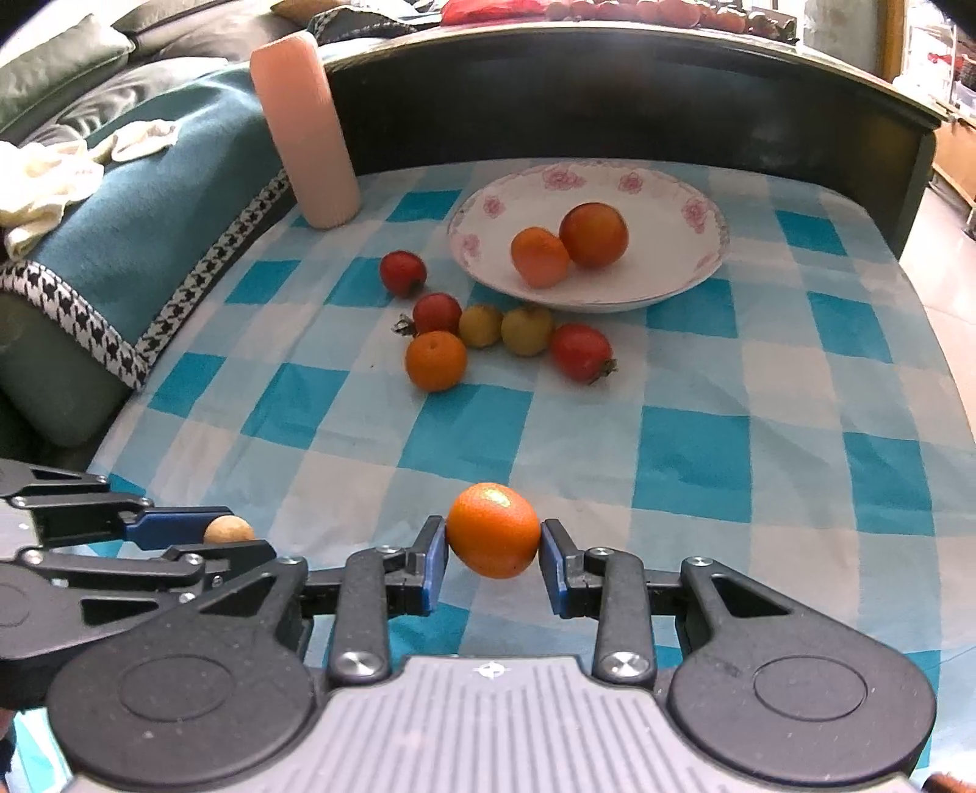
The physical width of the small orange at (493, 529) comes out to 0.03 metres.
